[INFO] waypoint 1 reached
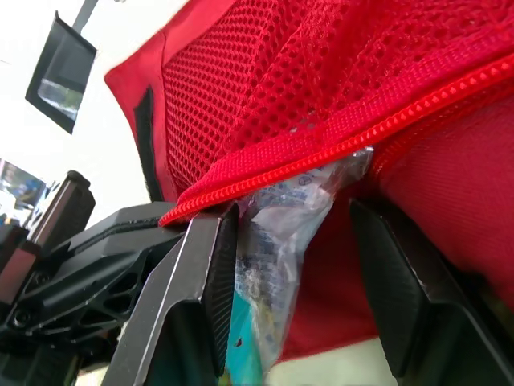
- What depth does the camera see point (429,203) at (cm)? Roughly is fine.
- 7 cm.
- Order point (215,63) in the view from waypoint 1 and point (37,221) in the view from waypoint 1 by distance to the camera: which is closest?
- Point (37,221) in the view from waypoint 1, I think.
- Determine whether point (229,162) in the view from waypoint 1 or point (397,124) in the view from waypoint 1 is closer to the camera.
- I'd say point (397,124) in the view from waypoint 1.
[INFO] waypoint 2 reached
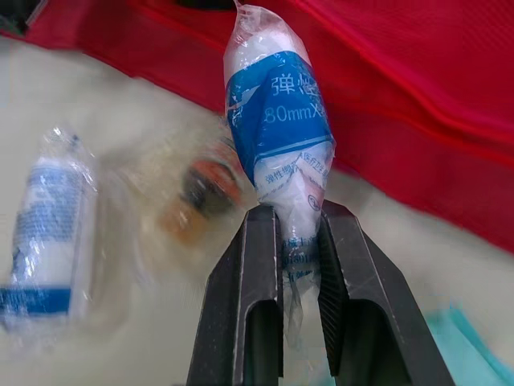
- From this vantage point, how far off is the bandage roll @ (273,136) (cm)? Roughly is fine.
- 9 cm.
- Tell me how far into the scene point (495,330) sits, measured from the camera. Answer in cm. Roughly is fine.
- About 12 cm from the camera.
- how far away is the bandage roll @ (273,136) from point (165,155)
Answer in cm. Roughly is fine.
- My estimate is 8 cm.
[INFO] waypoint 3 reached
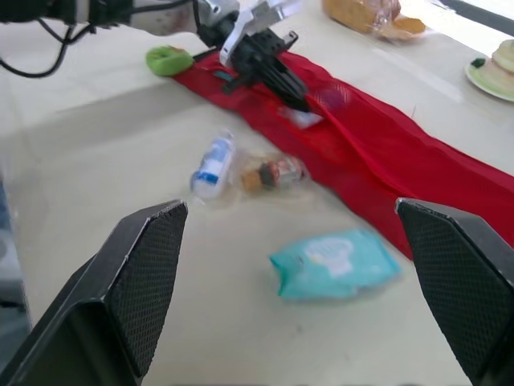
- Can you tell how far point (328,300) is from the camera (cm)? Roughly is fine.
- 24 cm, roughly.
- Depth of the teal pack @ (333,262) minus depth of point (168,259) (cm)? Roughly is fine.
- That's about 17 cm.
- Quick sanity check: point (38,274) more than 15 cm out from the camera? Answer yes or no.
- Yes
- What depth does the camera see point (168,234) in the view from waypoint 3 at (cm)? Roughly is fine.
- 8 cm, roughly.
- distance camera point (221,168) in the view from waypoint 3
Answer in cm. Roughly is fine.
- Close to 31 cm.
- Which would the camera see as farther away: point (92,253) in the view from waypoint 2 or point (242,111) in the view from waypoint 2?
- My answer is point (92,253) in the view from waypoint 2.
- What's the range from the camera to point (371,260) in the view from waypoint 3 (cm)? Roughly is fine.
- About 26 cm.
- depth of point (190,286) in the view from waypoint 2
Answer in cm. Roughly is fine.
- I'd say 13 cm.
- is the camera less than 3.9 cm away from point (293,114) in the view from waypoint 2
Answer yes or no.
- No
